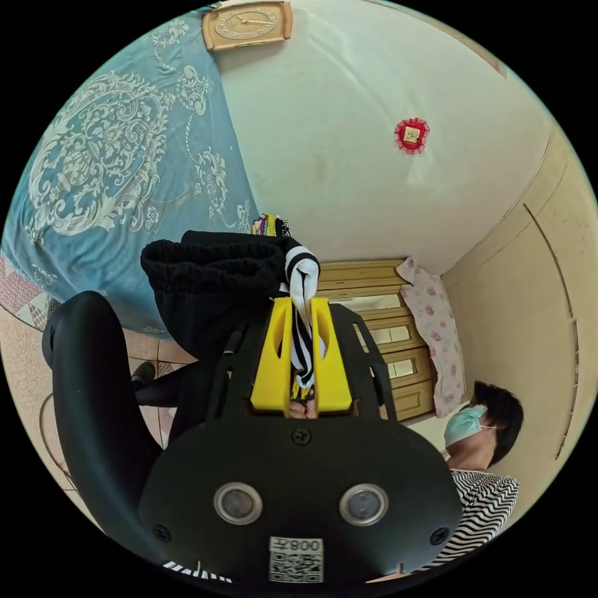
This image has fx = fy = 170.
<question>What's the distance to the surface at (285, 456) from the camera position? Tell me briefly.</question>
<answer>Around 0.04 meters.</answer>
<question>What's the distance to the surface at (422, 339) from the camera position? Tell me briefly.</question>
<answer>Around 1.96 meters.</answer>
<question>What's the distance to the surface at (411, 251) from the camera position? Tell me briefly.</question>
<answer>Around 2.22 meters.</answer>
